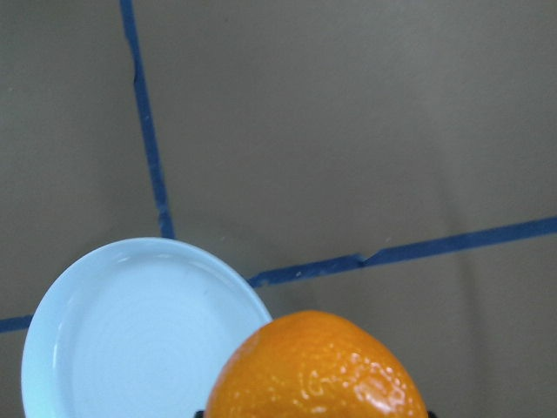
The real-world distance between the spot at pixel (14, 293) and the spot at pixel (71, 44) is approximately 203 mm.
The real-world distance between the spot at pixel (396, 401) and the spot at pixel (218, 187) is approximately 189 mm.
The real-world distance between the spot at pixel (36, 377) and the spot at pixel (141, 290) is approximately 104 mm.
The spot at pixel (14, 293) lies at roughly 316 mm from the camera.
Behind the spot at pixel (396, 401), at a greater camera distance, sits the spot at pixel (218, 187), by 147 mm.
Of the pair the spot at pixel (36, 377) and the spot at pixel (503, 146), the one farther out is the spot at pixel (36, 377).
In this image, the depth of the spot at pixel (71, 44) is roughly 324 mm.
